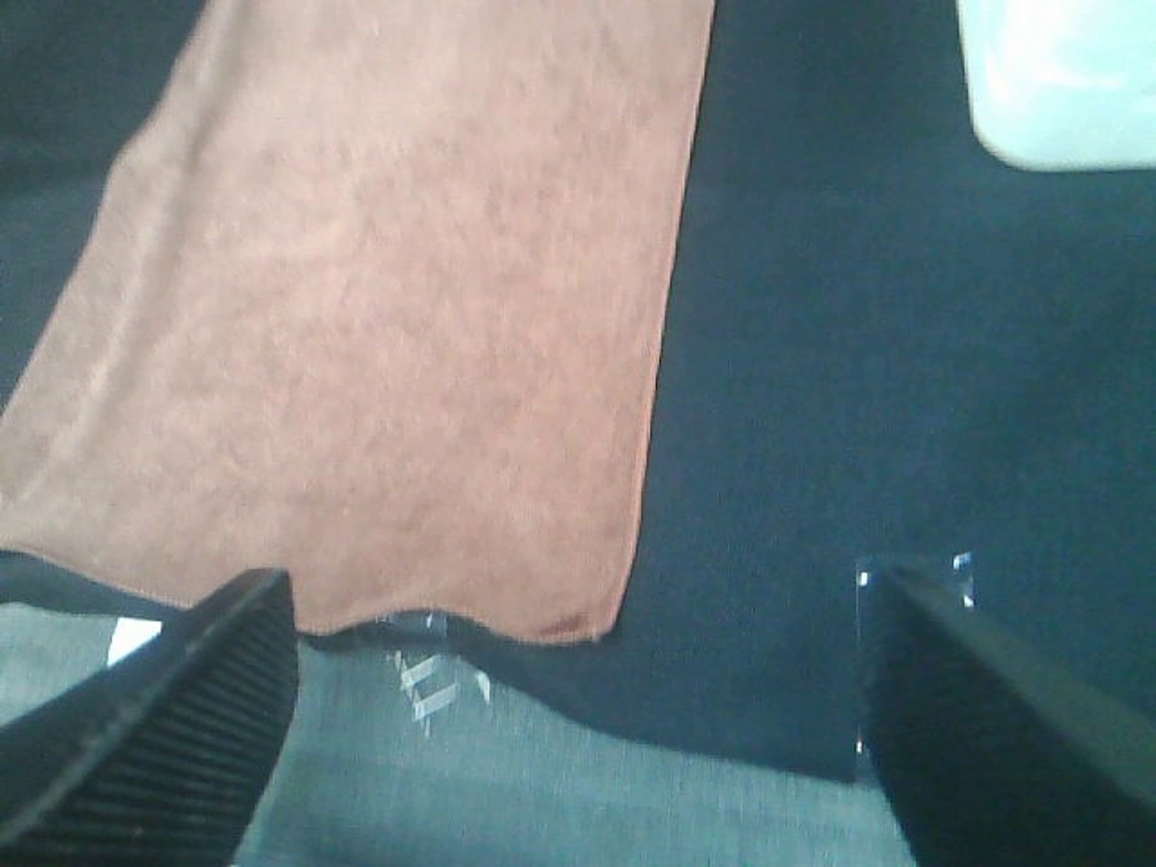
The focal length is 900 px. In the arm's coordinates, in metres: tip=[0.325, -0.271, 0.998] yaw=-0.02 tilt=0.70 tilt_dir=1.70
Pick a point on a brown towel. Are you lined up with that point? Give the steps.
Brown towel: at (347, 353)
Where the gripper would land if lowered vertically: (642, 689)
Gap right in the picture: about -0.140 m
Gap up in the picture: about 0.158 m
Picture right, in the arm's axes = (cos(yaw), sin(yaw)) = (cos(-0.02), sin(-0.02)) = (1.000, -0.020)
Picture up, in the arm's axes = (-sin(yaw), cos(yaw)) = (0.020, 1.000)
Move = gap right * picture right + gap up * picture up = -0.140 * (1.000, -0.020) + 0.158 * (0.020, 1.000) = (-0.137, 0.161) m
Goal = tip + move = (0.325, -0.271) + (-0.137, 0.161) = (0.188, -0.110) m
Distance to move = sqrt((-0.137)^2 + 0.161^2) = 0.211 m
Lined up (within 0.02 m)? 0.211 >= 0.02, so no
